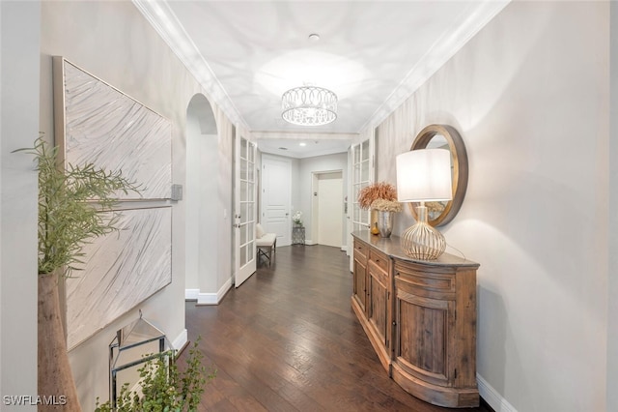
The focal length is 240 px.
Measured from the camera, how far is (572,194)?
3.68 feet

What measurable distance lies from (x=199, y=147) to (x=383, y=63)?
2292 mm

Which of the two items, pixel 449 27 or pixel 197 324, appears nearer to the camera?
pixel 449 27

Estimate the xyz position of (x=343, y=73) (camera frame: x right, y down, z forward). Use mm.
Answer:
(344, -1332, 2428)

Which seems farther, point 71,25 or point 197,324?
point 197,324

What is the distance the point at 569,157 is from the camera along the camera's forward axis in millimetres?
1134

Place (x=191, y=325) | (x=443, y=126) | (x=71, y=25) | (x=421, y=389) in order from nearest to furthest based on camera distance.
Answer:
(x=71, y=25)
(x=421, y=389)
(x=443, y=126)
(x=191, y=325)

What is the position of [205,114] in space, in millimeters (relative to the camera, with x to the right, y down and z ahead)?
(-1208, -1062, 2816)

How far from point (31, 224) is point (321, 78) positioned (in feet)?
8.24

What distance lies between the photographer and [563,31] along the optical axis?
3.83 feet

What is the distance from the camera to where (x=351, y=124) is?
4.05 meters

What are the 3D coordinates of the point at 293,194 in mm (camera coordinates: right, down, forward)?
(-460, -320, 6984)

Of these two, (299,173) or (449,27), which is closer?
(449,27)

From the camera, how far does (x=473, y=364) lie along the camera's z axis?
60.6 inches

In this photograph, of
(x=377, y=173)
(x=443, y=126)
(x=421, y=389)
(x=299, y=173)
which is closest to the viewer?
(x=421, y=389)

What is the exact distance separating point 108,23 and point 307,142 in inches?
159

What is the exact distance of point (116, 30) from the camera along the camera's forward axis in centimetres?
135

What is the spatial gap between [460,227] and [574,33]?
48.0 inches

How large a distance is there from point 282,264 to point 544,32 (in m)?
4.45

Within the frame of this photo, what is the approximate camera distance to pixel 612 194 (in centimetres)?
94

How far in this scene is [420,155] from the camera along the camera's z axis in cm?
167

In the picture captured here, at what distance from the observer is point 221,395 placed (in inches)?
63.6

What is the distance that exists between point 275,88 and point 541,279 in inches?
110
